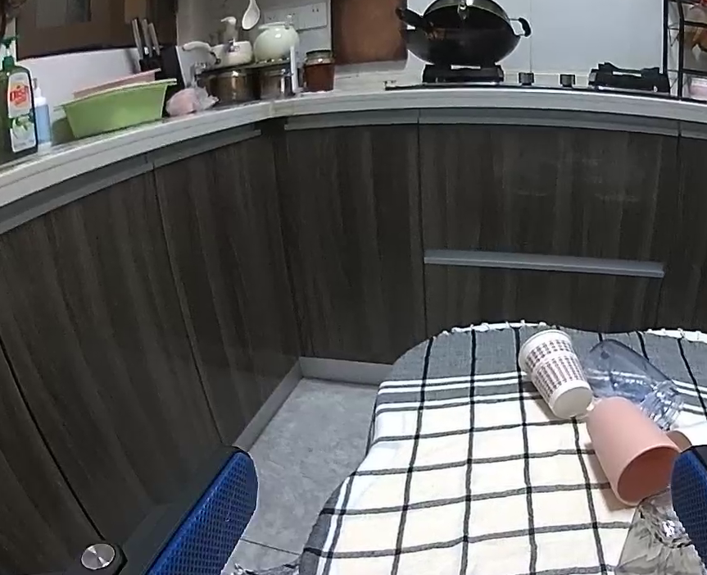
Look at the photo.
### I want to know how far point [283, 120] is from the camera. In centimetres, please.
123.6 cm

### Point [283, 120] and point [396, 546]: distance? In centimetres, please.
107.7 cm

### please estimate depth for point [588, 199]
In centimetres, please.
105.0 cm

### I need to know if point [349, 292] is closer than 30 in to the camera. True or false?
False

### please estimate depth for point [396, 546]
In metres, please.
0.408 m

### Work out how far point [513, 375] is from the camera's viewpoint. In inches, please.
24.9 in

